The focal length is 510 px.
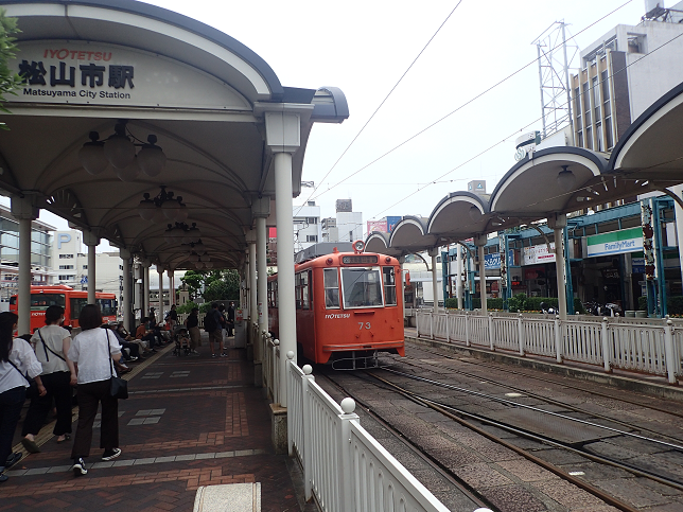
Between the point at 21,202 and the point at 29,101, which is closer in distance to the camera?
the point at 29,101

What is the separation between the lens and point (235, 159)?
866cm

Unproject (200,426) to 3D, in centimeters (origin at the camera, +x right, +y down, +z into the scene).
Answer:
(-191, 232, 693)

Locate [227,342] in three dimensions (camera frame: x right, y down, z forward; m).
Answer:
(-4.83, 3.68, 21.56)

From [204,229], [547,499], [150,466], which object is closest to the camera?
[547,499]

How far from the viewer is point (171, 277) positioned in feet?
99.4

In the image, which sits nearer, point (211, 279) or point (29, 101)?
point (29, 101)

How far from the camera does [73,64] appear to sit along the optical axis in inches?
220

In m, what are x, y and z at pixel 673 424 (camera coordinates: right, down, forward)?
(4.42, 2.24, 6.78)

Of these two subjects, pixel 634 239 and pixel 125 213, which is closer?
pixel 125 213

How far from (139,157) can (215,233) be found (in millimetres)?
11325

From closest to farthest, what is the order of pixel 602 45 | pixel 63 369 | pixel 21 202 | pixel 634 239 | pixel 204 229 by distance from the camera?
1. pixel 63 369
2. pixel 21 202
3. pixel 204 229
4. pixel 634 239
5. pixel 602 45

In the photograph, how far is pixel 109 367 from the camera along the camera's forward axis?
17.8ft

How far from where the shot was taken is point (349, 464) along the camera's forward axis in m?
2.86

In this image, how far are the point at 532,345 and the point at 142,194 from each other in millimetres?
9956

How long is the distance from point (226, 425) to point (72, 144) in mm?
4860

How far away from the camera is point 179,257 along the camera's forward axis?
1001 inches

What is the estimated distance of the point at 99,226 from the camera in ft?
42.6

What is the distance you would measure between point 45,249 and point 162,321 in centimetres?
3644

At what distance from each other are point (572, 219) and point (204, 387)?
82.0 feet

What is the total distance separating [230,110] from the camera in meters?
5.96

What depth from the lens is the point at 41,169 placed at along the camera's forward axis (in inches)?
330

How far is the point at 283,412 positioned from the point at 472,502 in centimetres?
217
